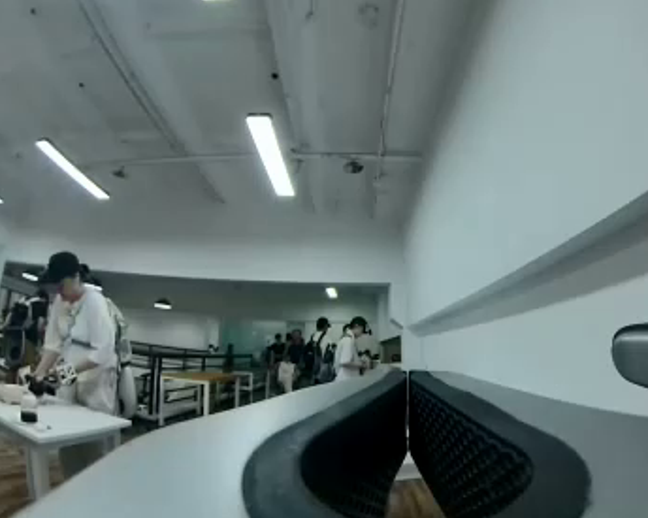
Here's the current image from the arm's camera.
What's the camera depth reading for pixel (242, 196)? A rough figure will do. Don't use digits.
Four hundred forty-six centimetres.
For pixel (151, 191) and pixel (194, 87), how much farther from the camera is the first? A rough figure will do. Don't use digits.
Two hundred twenty-three centimetres.
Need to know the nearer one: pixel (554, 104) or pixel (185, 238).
Pixel (554, 104).
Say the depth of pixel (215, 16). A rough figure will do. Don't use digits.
One hundred seventy-nine centimetres.
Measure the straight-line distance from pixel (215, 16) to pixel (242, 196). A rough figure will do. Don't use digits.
Two hundred eighty-three centimetres.
